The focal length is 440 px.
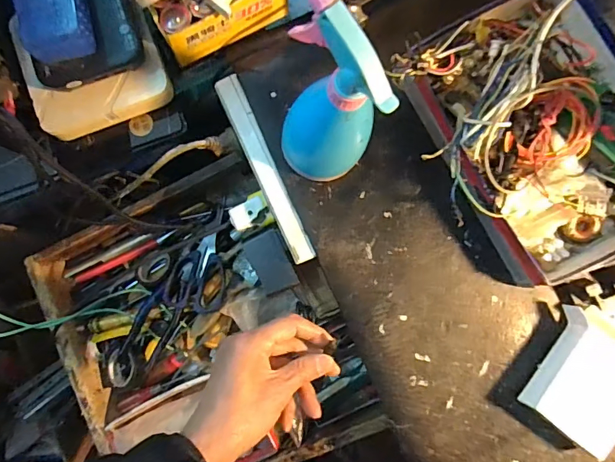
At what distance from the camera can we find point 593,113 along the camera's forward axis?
42.4 centimetres

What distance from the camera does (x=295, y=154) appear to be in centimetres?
43.7

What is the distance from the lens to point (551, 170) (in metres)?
0.442

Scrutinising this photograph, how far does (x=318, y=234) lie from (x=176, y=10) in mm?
273

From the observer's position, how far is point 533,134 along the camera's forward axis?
431 mm

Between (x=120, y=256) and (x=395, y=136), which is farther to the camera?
(x=120, y=256)

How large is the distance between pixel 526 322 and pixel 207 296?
38.3 centimetres

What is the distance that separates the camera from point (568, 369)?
0.448 m

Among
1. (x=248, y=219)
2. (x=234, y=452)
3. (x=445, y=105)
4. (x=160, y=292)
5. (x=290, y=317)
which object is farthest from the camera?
(x=160, y=292)

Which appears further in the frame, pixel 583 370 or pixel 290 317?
pixel 583 370

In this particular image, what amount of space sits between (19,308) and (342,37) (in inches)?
39.14

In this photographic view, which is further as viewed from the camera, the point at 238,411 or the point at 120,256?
the point at 120,256

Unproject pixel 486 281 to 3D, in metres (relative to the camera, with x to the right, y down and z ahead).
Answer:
(0.184, 0.052, 0.477)

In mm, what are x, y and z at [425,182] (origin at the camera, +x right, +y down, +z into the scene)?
(124, -53, 479)

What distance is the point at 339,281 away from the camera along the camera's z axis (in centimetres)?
46.6

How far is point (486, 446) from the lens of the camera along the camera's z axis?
46.4cm

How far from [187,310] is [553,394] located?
1.394ft

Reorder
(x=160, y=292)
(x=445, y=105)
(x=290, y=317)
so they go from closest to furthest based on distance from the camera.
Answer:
(x=290, y=317) < (x=445, y=105) < (x=160, y=292)

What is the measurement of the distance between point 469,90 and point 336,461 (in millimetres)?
1035

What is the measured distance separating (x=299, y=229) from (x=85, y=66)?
268mm

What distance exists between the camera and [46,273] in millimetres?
607

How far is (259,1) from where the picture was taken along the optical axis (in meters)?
0.441

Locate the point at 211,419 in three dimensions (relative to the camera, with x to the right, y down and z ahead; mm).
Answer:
(-78, 149, 348)
